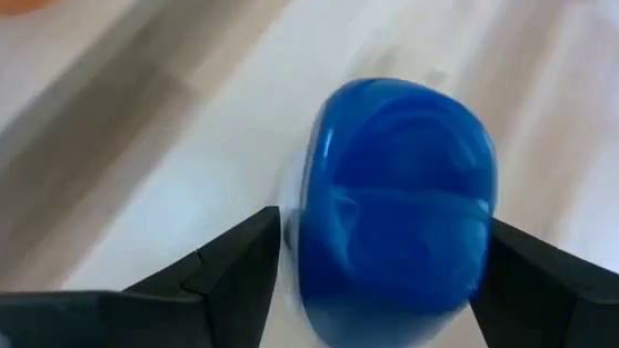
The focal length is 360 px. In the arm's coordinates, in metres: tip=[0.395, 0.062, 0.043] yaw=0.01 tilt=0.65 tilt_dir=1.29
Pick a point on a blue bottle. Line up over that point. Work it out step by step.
Blue bottle: at (390, 228)
Going straight down, the gripper lands at: (364, 222)
Offset right in the picture: about -0.006 m (measured in the arm's xy plane; from this camera angle, the point appears right of the landing spot)
Offset up in the picture: about -0.005 m
Picture right, in the arm's axes = (cos(yaw), sin(yaw)) = (cos(0.01), sin(0.01)) = (1.000, 0.010)
Picture up, in the arm's axes = (-sin(yaw), cos(yaw)) = (-0.010, 1.000)
Move = offset right * picture right + offset up * picture up = -0.006 * (1.000, 0.010) + (-0.005) * (-0.010, 1.000) = (-0.006, -0.005) m
Target = tip + move = (0.395, 0.062) + (-0.006, -0.005) = (0.389, 0.057) m
Distance to move = sqrt((-0.006)^2 + (-0.005)^2) = 0.008 m
Lined up to begin with (within 0.02 m)? 0.008 < 0.02, so yes
